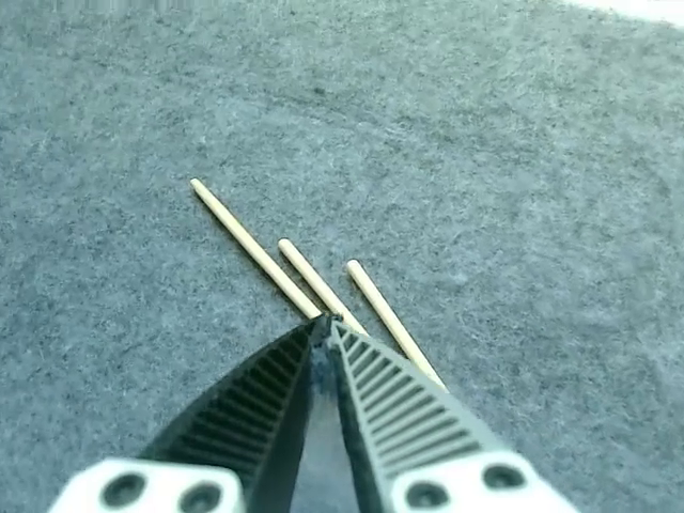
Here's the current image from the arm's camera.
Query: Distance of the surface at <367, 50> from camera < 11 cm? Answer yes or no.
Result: No
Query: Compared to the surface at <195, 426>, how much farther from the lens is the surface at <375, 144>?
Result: About 12.7 cm
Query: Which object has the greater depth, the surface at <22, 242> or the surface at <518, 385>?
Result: The surface at <22, 242>
